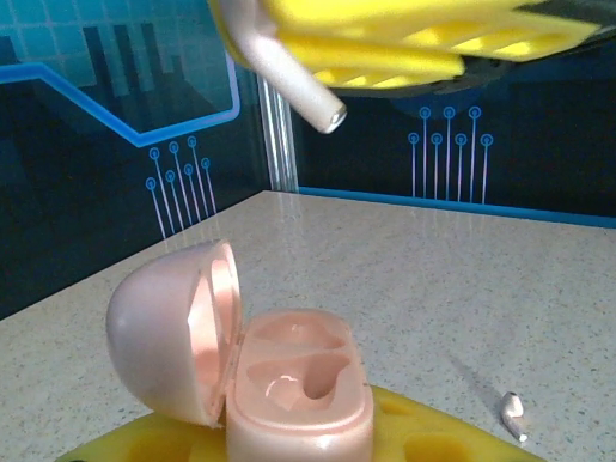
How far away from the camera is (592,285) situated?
458 millimetres

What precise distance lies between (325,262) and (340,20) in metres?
0.50

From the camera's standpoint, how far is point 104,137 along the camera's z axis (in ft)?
1.96

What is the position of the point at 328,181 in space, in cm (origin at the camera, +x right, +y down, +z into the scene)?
(3.7, -9.0, 85.9)

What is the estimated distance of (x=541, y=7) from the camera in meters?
0.07

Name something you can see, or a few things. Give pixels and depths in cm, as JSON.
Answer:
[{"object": "small pinkish-white stemmed earbud", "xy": [306, 91], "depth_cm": 7.5}]

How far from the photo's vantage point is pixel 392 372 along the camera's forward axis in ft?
1.21

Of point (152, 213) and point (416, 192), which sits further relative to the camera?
point (416, 192)

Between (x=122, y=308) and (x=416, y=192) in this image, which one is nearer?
(x=122, y=308)

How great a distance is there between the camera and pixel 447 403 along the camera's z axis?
333 mm

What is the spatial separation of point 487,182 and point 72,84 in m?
0.58

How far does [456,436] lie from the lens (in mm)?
65

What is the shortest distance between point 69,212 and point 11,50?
0.19 metres

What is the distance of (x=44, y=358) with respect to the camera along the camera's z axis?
17.02 inches

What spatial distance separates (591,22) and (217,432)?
0.282 ft

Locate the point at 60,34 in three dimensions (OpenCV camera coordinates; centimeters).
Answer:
(-29.0, -23.0, 53.6)

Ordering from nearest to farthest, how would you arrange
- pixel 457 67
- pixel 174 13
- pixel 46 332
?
pixel 457 67, pixel 46 332, pixel 174 13

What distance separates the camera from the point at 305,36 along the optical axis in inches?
2.91
